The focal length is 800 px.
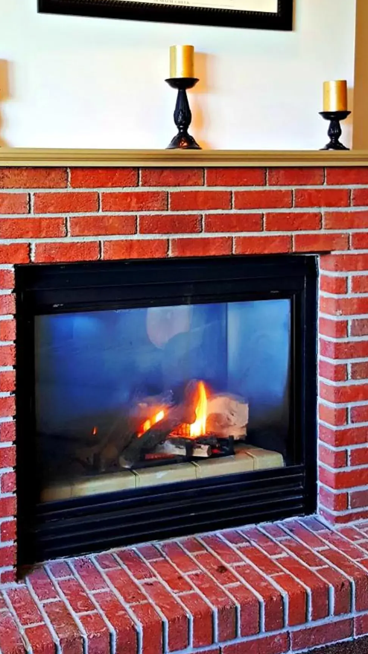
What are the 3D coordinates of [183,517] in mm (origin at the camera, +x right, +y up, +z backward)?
(-1, -548, -2389)

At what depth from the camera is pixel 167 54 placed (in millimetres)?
2188

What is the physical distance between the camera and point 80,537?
2272 millimetres

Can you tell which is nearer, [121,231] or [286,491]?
[121,231]

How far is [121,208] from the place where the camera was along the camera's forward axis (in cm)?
209

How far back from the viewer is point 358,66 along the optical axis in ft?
9.22

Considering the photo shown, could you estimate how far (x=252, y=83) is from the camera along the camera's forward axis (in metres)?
2.29

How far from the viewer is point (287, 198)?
89.9 inches

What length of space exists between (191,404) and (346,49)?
119 cm

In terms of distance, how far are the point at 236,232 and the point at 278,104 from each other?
0.43m

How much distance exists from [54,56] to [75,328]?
0.75 metres

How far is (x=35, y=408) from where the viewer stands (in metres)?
2.23

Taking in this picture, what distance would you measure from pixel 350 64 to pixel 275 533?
1.44 meters

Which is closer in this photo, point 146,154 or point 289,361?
point 146,154

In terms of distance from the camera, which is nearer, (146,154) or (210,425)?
(146,154)

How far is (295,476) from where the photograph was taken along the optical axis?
252 centimetres

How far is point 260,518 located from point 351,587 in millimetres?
402

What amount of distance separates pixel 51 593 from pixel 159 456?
1.72ft

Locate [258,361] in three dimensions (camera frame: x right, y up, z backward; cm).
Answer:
(23, -11, -249)

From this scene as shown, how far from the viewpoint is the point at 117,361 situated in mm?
2327

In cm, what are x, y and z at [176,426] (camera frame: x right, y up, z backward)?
(-2, -30, -246)
